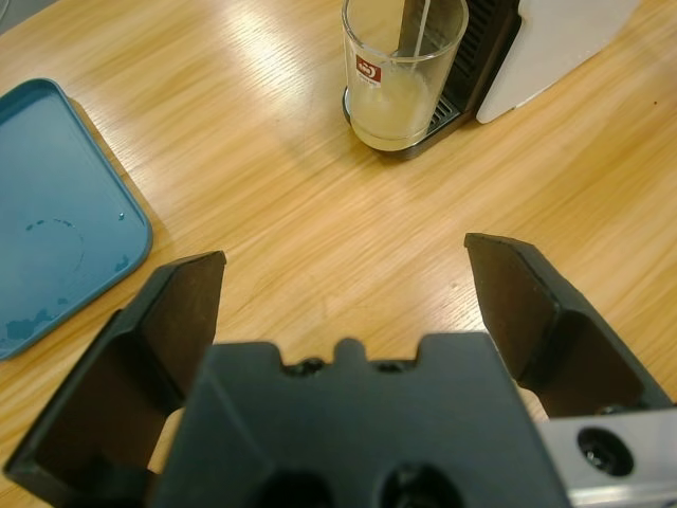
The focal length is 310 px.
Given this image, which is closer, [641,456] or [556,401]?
[641,456]

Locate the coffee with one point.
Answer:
(395, 105)

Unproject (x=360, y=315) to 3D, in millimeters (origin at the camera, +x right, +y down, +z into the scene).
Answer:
(11, 32, 244)

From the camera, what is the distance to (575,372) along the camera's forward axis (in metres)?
0.07

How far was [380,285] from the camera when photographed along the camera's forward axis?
0.818 ft

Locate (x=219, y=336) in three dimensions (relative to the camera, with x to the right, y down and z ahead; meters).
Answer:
(-0.097, 0.048, 0.243)

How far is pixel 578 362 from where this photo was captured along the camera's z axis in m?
0.07

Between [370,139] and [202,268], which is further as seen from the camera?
[370,139]

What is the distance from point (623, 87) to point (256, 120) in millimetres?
352

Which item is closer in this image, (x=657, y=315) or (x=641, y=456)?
(x=641, y=456)

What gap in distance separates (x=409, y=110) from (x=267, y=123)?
0.14m

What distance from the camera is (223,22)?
1.045ft

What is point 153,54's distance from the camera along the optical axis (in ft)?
1.02

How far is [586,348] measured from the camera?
0.231 ft

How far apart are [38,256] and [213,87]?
0.701 feet

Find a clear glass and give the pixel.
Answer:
(401,68)

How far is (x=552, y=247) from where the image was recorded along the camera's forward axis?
255 mm

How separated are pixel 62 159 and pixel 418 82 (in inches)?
12.33

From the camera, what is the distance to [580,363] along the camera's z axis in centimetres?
7.2
